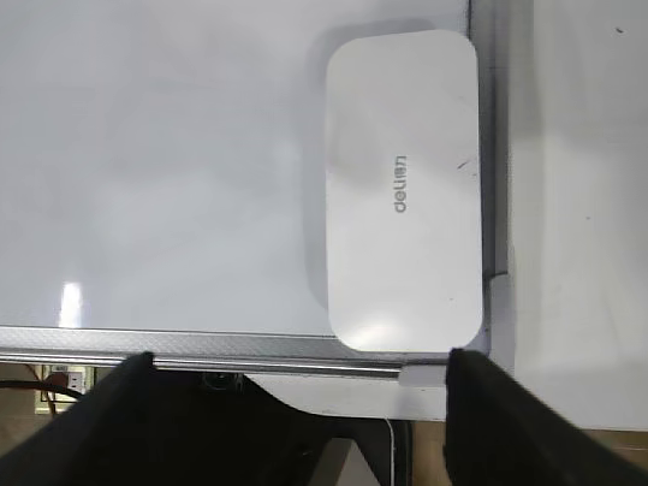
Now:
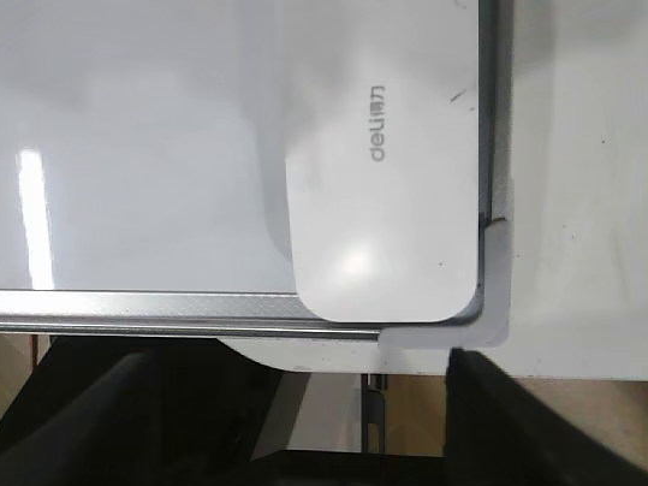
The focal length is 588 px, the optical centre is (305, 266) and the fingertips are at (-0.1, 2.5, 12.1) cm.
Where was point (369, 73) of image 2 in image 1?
[394, 145]
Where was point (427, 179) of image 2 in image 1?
[439, 227]
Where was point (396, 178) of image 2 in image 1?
[414, 228]
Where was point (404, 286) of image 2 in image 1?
[420, 320]
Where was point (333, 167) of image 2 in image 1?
[363, 217]
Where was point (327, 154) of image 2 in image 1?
[359, 207]
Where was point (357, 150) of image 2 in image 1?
[383, 205]
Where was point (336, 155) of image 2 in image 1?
[366, 208]
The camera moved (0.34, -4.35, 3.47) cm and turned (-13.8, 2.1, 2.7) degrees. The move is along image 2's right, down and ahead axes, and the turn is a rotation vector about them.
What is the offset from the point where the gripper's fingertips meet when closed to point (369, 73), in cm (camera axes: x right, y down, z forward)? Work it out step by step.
In image 1: (394, 145)
Lens distortion: small
With the camera's turn undone = (394, 145) rotated by (13.8, -2.1, -2.7) degrees = (369, -17)
Parallax in y = -17 - 73 = -90 px
Pixels from centre = -17 - 266 = -283 px
Depth = (focal length * move down - pixels from centre * move ahead) / parallax = (588 * (-4.35) - (-283) * 3.47) / (-90) = (-2557.8 - (-982.01)) / (-90) = -1575.79 / (-90) = 17.5 cm
Right of the camera = (x - centre x) * depth / focal length = (369 - 305) * 17.5 / 588 = 1.9 cm
Down from the camera = (y - centre y) * depth / focal length = (73 - 266) * 17.5 / 588 = -5.7 cm
Offset = (right, down, depth) - fingertips = (1.9, -5.7, 17.5) - (-0.1, 2.5, 12.1) = (2.0, -8.2, 5.4) cm
Between the fingers? no
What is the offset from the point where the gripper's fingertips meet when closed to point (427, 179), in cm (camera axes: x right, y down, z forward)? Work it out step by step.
In image 1: (439, 227)
Lens distortion: small
With the camera's turn undone = (439, 227) rotated by (13.8, -2.1, -2.7) degrees = (417, 74)
Parallax in y = 74 - 179 = -105 px
Pixels from centre = 74 - 266 = -192 px
Depth = (focal length * move down - pixels from centre * move ahead) / parallax = (588 * (-4.35) - (-192) * 3.47) / (-105) = (-2557.8 - (-666.24)) / (-105) = -1891.56 / (-105) = 18.0 cm
Right of the camera = (x - centre x) * depth / focal length = (427 - 305) * 18.0 / 588 = 3.7 cm
Down from the camera = (y - centre y) * depth / focal length = (179 - 266) * 18.0 / 588 = -2.7 cm
Offset = (right, down, depth) - fingertips = (3.7, -2.7, 18.0) - (-0.1, 2.5, 12.1) = (3.8, -5.2, 5.9) cm
Between the fingers? no
